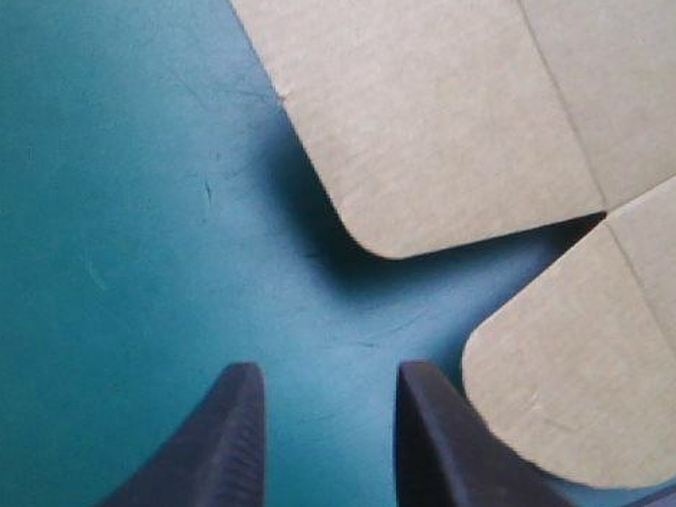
Along the camera's viewing axis, point (175, 500) is 7.7 cm out.
Looking through the camera, point (108, 9) is about 29.8 cm away.
Between point (541, 404) and point (29, 85), the object deeper in the scene is point (29, 85).
The estimated depth of point (586, 247) from the camera is 24.7 cm.
The distance from the camera to point (76, 354) is 26.6 cm.
The depth of point (629, 412) is 24.8 cm.
A string stretched from point (108, 9) to point (175, 500) would measure 26.8 cm.
